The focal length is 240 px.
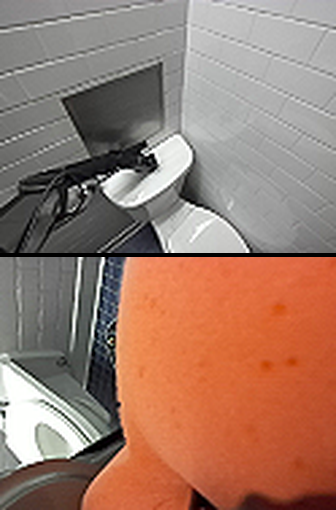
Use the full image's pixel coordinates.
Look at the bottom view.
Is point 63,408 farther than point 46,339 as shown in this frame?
No

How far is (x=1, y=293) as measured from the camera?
0.933m

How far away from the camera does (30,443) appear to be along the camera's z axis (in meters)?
1.019

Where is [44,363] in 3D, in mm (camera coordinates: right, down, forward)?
(-583, -95, 1136)

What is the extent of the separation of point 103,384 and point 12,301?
1.863 feet

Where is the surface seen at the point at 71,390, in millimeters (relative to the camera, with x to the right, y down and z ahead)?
(-486, 34, 1205)

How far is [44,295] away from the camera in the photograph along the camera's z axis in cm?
106.2

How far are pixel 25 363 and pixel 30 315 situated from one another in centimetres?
21.2

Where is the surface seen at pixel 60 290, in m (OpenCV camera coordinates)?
(-0.493, -0.427, 1.105)

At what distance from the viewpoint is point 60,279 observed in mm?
1089

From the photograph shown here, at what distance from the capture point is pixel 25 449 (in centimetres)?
104.9

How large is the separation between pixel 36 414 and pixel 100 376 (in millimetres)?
454

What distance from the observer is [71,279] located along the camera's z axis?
112.3 centimetres

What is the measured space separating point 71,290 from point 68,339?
234 mm

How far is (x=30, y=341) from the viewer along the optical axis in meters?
1.085

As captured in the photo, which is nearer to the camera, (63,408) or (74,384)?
(63,408)

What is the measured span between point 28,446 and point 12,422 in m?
0.123

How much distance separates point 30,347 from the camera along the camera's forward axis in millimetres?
1092

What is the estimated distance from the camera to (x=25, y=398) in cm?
98.0

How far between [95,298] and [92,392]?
0.541m

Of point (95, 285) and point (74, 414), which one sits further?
point (95, 285)
